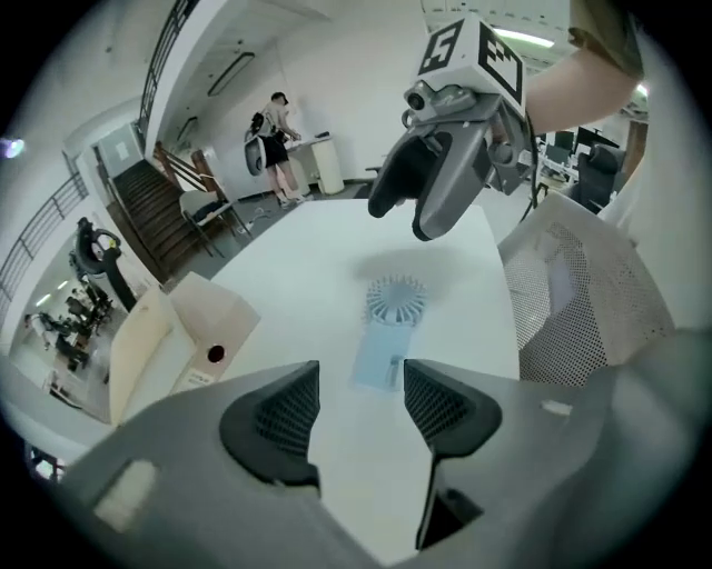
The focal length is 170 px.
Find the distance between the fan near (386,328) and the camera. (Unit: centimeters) 18.7cm
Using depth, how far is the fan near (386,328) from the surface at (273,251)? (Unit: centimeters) 32.4cm
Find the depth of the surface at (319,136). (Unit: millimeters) 1699mm
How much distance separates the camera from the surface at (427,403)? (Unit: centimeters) 6.6cm
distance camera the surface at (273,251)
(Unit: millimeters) 371mm
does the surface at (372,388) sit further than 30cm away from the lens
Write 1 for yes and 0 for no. 0
